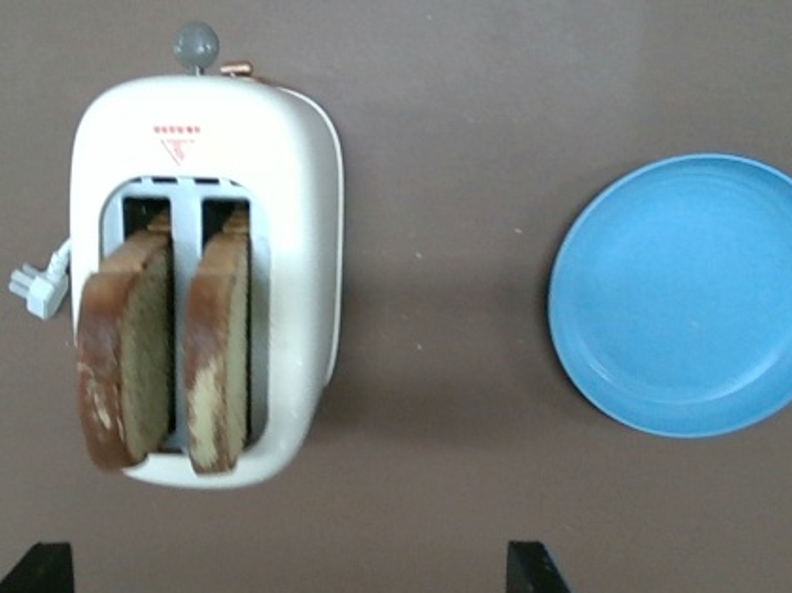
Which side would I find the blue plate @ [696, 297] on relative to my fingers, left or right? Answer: right
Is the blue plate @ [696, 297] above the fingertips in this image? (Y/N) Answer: Y
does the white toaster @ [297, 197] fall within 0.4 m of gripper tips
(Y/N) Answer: Y
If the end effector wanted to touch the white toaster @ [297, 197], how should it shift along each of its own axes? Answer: 1.1 cm left; 8.5 cm up; 21.6 cm forward
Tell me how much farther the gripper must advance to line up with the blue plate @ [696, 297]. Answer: about 35.1 cm
